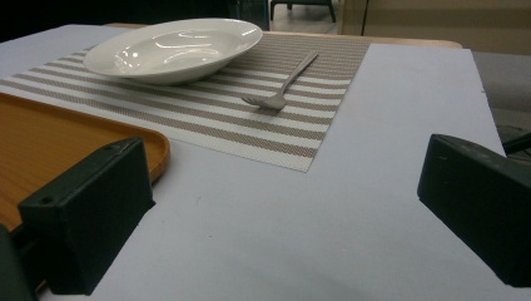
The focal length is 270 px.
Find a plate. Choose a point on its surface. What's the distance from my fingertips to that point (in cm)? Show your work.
Where the fingertips would meet: pixel (286, 166), depth: about 11.2 cm
Plate: pixel (174, 48), depth: about 39.5 cm
Forward = object depth - fingertip depth = 39.5 - 11.2 = 28.3 cm
Right of the fingertips: about -14.0 cm
Down from the fingertips: about -15.5 cm
Straight-line distance = sqrt(forward^2 + right^2 + down^2) = sqrt(28.3^2 + (-14.0)^2 + (-15.5)^2) = 35.2 cm
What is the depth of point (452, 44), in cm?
41.7
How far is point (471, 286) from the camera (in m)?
0.120
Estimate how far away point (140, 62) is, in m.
0.363
